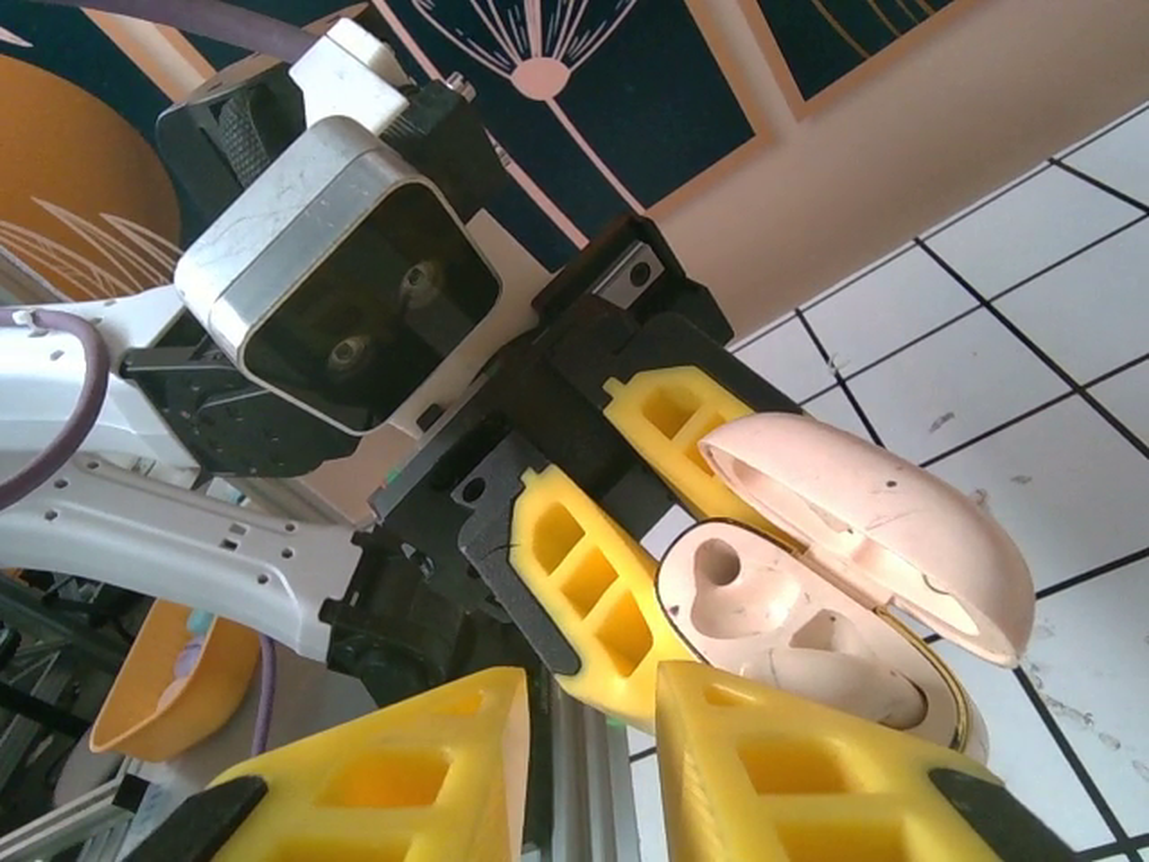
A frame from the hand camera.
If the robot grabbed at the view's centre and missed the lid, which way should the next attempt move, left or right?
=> right
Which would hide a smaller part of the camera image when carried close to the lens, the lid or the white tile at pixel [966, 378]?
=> the lid
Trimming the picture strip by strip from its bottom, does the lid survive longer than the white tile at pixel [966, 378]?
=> no
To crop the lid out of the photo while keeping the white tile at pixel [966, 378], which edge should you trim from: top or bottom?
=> bottom
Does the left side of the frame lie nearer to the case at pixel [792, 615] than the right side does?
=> no
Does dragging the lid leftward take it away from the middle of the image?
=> no
